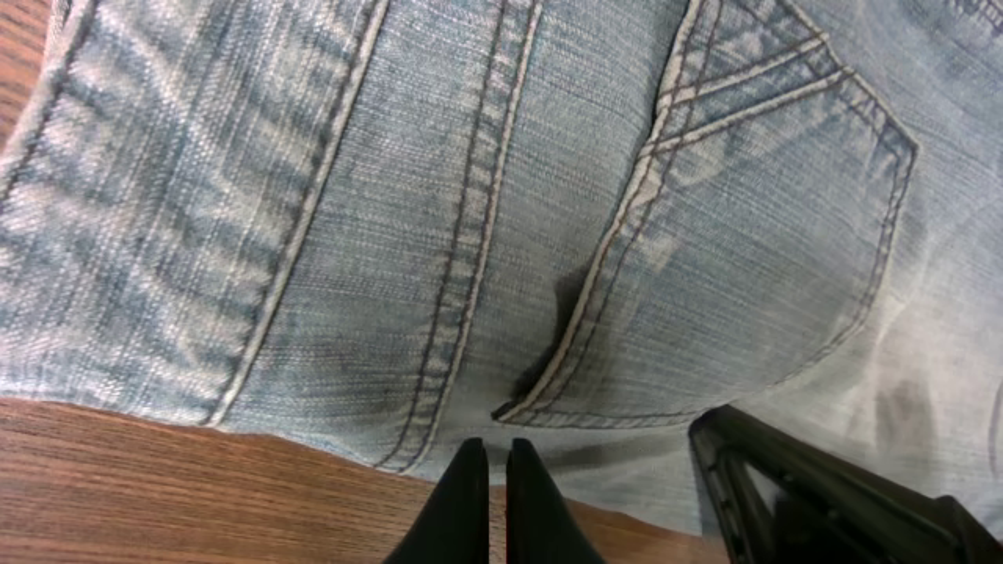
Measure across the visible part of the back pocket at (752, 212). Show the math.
Real size ≈ 12.0 cm
Edge pixels: (652, 425), (830, 51)
Size in the image = √((830 − 652)² + (425 − 51)²) = 414 px
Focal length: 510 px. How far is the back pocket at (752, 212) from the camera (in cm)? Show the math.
Distance = focal length × real size / size in the image = 510 × 12.0 / 414 = 14.8 cm
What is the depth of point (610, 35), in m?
0.114
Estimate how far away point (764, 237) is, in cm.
14.9
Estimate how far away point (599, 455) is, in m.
0.157
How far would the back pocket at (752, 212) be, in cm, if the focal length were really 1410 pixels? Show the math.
Distance = focal length × real size / size in the image = 1410 × 12.0 / 414 = 40.9 cm
